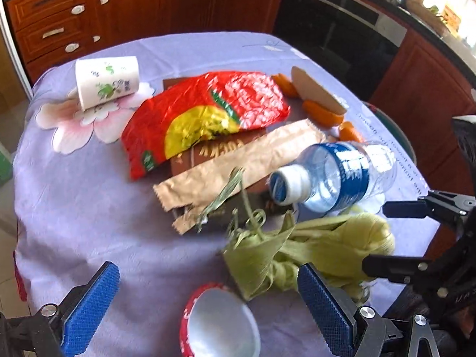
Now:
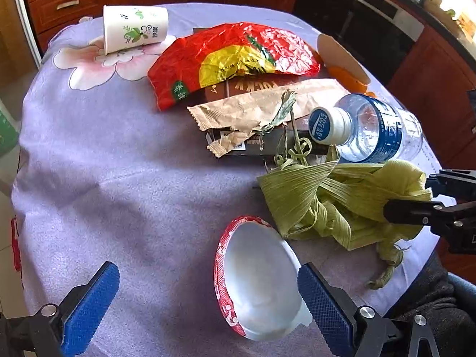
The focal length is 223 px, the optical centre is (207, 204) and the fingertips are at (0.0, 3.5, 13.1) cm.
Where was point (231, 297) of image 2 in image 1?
[193, 350]
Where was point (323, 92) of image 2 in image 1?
[290, 142]
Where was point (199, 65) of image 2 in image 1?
[164, 133]
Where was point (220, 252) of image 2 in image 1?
[186, 316]
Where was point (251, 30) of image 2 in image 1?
[216, 83]
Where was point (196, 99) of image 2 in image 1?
[164, 170]
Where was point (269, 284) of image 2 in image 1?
[230, 336]
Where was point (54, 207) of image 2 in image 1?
[54, 275]
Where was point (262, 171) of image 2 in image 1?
[224, 240]
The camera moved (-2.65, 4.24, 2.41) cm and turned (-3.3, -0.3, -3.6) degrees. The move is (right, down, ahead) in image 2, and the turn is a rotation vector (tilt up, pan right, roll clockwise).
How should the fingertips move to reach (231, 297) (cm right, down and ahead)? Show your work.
Same point in image 1: (193, 350)
Lens distortion: too large to triangulate
Estimated depth ≈ 11.4 cm
Right of the camera ≈ 1.3 cm
Down from the camera ≈ 5.1 cm
From the fingertips = (right, down, depth) − fingertips = (1.3, 5.1, 11.4) − (0.0, 3.5, 13.1) = (1.3, 1.6, -1.7) cm
Between the fingers? maybe
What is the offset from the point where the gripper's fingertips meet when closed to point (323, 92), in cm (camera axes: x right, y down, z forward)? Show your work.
Same point in image 1: (290, 142)
Lens distortion: too large to triangulate
Estimated depth ≈ 18.0 cm
Right of the camera ≈ 11.6 cm
Down from the camera ≈ -11.1 cm
From the fingertips = (right, down, depth) − fingertips = (11.6, -11.1, 18.0) − (0.0, 3.5, 13.1) = (11.6, -14.6, 4.9) cm
Between the fingers? no
